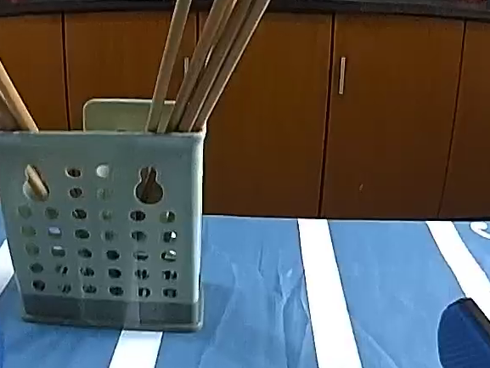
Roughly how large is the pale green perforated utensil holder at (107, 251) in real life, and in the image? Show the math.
Actual size: about 15.7 cm
Opposite edges: (92, 325), (95, 99)
Apparent size = sqrt((95 - 92)^2 + (325 - 99)^2) = 226 px
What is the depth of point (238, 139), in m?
1.557
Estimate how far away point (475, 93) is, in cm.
151.6
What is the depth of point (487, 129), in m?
1.560
